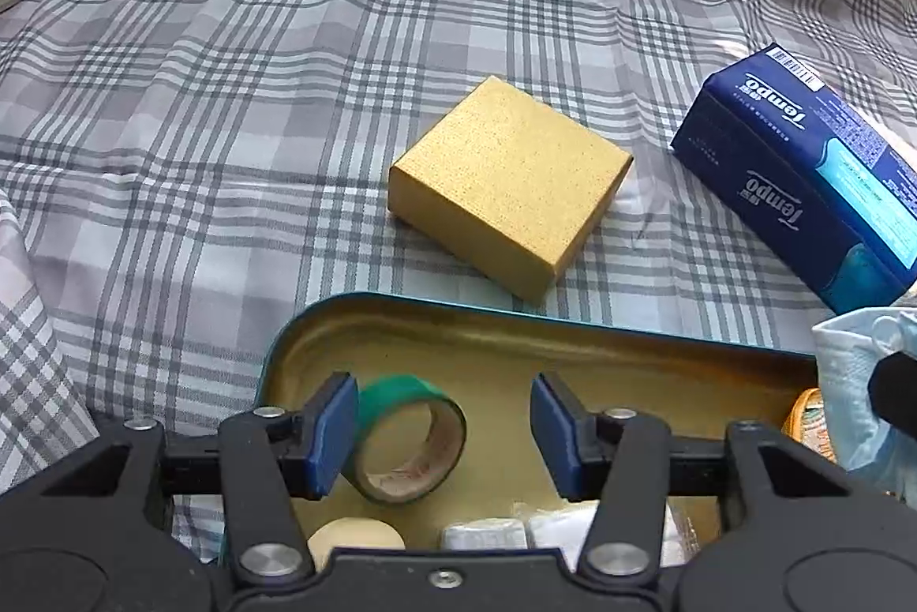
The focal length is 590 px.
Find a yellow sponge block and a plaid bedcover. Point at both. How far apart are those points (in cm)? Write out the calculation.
Yellow sponge block: at (510, 185), depth ≈ 25.7 cm
Plaid bedcover: at (285, 90), depth ≈ 32.3 cm
Offset across the image ≈ 13.7 cm
Depth offset = 32.3 − 25.7 = 6.6 cm
Total distance = √(offset across the image² + depth offset²) = √(13.7² + 6.6²) = 15.2 cm
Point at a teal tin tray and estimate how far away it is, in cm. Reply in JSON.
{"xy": [522, 343], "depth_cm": 25.2}
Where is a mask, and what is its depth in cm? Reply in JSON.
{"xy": [861, 390], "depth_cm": 12.2}
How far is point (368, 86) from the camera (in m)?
0.331
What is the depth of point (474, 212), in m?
0.247
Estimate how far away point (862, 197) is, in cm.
24.9
